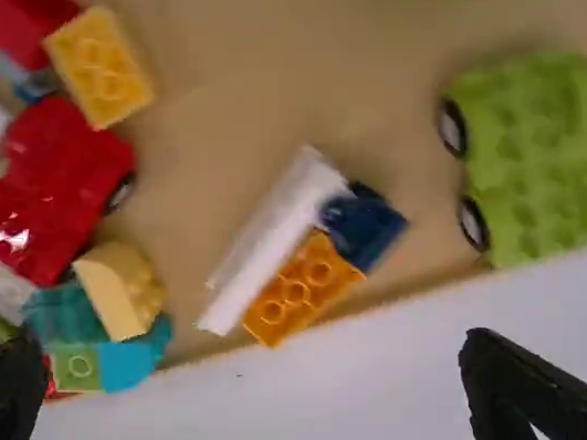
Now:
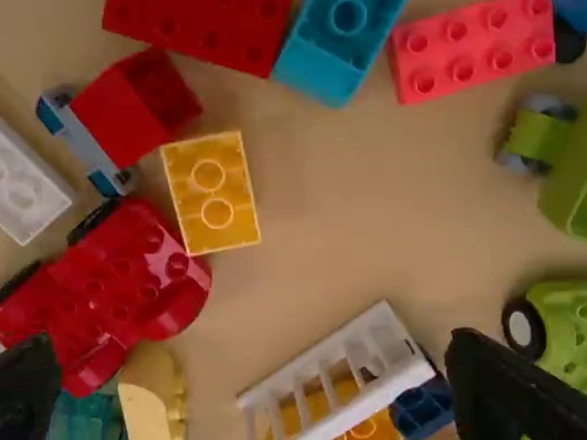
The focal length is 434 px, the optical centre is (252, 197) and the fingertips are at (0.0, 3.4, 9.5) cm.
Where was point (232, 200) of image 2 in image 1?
[119, 71]
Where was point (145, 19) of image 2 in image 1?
out of view
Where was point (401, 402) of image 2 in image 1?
[336, 228]
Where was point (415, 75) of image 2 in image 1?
out of view
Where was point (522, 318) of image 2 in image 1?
[451, 122]
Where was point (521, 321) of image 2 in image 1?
[451, 125]
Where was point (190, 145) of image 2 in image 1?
[69, 31]
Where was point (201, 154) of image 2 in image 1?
[80, 36]
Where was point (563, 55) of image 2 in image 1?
out of view
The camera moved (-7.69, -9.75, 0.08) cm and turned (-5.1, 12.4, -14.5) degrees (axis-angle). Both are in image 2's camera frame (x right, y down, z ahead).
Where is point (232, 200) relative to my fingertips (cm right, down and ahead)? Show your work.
Same point in image 1: (119, 71)
Lens distortion: small
Without the rotation = (119, 71) rotated by (5.1, -12.4, 14.5) degrees = (49, -32)
Disparity in y = -32 - 200 = -232 px
Pixels from centre = -32 - 197 = -229 px
Depth = (focal length * move down - pixels from centre * move ahead) / disparity = (434 * (-9.75) - (-229) * 0.08) / (-232) = (-4231.5 - (-18.32)) / (-232) = -4213.18 / (-232) = 18.2 cm
Right of the camera = (x - centre x) * depth / focal length = (232 - 252) * 18.2 / 434 = -0.8 cm
Down from the camera = (y - centre y) * depth / focal length = (200 - 197) * 18.2 / 434 = 0.1 cm
From the fingertips = (right, down, depth) - fingertips = (-0.8, 0.1, 18.2) - (0.0, 3.4, 9.5) = (-0.8, -3.3, 8.7) cm
Between the fingers? no
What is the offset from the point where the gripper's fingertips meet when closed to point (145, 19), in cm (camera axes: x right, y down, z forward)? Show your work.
Same point in image 1: out of view, so can't triangulate
Estimated depth ~ 15.6 cm
Right of the camera = (x - centre x) * depth / focal length = (145 - 252) * 15.6 / 434 = -3.8 cm
Down from the camera = (y - centre y) * depth / focal length = (19 - 197) * 15.6 / 434 = -6.4 cm
From the fingertips = (right, down, depth) - fingertips = (-3.8, -6.4, 15.6) - (0.0, 3.4, 9.5) = (-3.8, -9.8, 6.1) cm
Between the fingers? no
